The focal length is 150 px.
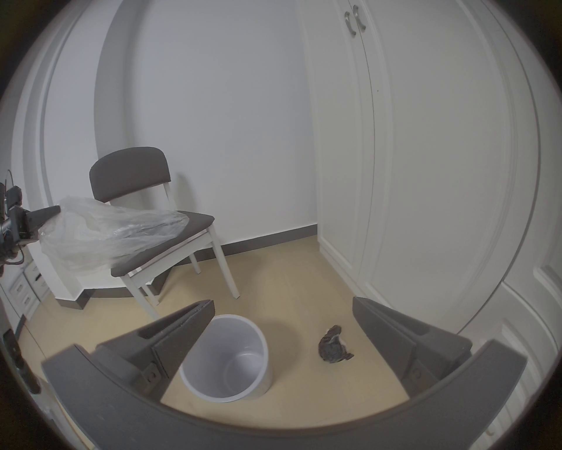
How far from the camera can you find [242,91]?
666 millimetres

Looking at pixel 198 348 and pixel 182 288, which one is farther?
pixel 182 288

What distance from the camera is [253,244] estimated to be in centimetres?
106.9

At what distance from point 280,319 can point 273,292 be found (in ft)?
0.53

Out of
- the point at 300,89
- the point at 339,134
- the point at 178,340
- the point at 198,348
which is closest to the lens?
the point at 178,340

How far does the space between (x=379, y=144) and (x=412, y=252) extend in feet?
0.99

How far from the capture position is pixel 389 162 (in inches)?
12.86

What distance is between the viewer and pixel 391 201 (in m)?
0.36

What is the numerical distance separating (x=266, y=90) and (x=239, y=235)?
36.57 inches

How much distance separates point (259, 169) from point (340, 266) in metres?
0.72

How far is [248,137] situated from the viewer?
0.79 meters

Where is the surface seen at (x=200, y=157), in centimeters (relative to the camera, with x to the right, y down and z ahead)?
(-46.4, -39.1, 76.7)

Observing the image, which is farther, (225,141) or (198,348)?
(225,141)

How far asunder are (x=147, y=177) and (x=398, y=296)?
110.7 centimetres

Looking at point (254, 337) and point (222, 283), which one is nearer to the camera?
point (254, 337)

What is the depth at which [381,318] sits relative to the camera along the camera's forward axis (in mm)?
60

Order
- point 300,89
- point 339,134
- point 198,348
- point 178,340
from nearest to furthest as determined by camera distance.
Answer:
point 178,340, point 198,348, point 339,134, point 300,89

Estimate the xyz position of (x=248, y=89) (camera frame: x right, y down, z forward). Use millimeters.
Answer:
(-186, -768, 668)

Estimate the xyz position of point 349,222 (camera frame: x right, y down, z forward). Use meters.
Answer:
(0.275, -0.013, 0.580)

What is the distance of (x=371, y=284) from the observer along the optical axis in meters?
0.50

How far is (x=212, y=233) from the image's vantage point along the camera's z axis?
54.8 centimetres

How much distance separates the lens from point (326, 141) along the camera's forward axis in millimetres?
588

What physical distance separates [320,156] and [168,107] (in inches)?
35.40
